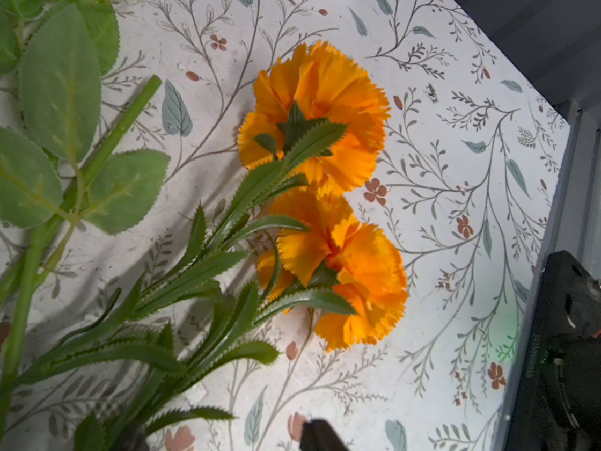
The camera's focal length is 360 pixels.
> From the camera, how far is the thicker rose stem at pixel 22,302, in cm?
approx. 11.7 centimetres
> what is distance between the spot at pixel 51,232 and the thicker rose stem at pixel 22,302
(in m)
approx. 0.029 metres
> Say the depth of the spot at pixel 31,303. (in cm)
approx. 12.4 centimetres
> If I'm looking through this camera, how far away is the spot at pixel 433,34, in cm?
approx. 35.5 centimetres
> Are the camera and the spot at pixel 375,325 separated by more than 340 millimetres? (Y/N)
N
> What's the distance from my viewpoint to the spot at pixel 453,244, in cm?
approx. 27.5 centimetres
